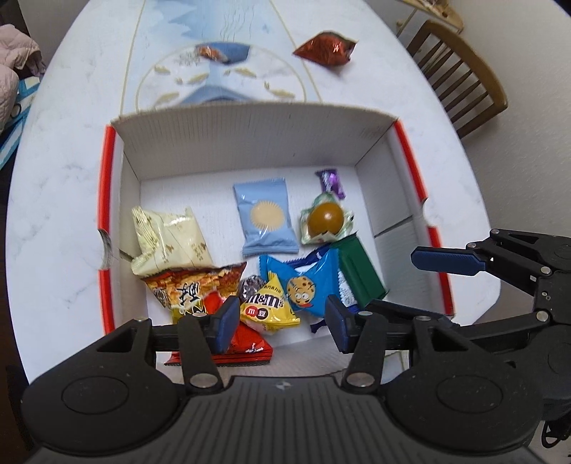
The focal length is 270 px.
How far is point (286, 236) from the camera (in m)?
0.282
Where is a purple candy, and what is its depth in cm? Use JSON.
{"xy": [328, 176], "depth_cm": 32.0}
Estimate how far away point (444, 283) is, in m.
0.212
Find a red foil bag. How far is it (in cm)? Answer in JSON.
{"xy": [328, 49], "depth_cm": 35.7}
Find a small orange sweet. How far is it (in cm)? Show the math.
Position in the image: (326, 218)
Edges: (307, 221), (343, 216)
Apparent size = √((343 − 307)² + (221 − 216)²) = 36 px
Actual size ≈ 4.0 cm
Distance = focal length × actual size ÷ apparent size = 270 × 4.0 ÷ 36 = 30.0 cm
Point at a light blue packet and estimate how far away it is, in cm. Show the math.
Position in the image: (262, 200)
Edges: (240, 221), (289, 215)
Apparent size = √((289 − 240)² + (221 − 215)²) = 49 px
Actual size ≈ 5.3 cm
Distance = focal length × actual size ÷ apparent size = 270 × 5.3 ÷ 49 = 29.2 cm
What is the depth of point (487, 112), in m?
0.703
